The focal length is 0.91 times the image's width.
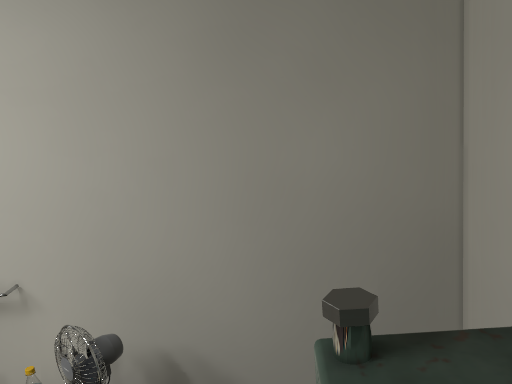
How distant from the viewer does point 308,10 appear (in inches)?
63.42

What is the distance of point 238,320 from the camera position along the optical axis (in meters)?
1.855

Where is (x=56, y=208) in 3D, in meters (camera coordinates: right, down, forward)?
(-0.761, 0.063, 1.783)

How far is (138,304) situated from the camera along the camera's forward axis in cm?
185.4

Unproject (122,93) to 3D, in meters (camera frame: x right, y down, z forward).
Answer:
(-0.482, -0.356, 1.687)

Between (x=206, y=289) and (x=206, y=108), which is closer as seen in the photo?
(x=206, y=108)

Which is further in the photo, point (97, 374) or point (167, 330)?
point (167, 330)

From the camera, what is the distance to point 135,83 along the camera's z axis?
66.09 inches

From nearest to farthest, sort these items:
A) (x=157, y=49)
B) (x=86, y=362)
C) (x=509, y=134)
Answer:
(x=509, y=134) < (x=86, y=362) < (x=157, y=49)

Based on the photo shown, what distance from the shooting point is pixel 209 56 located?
65.04 inches

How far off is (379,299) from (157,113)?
110.2 cm

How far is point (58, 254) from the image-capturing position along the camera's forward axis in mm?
1821

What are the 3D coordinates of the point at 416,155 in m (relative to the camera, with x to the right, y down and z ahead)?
(0.584, -0.133, 1.702)

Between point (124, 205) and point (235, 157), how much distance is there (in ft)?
1.516

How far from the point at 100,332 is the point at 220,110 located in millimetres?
1014

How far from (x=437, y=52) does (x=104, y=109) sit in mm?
1200

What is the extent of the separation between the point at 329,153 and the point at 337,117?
13.3cm

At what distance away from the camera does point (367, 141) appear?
169.6cm

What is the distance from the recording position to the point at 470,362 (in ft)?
2.358

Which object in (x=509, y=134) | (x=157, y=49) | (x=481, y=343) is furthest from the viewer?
(x=157, y=49)

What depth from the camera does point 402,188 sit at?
1.728m

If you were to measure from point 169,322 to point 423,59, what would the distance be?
4.508 ft

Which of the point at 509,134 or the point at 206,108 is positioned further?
the point at 206,108
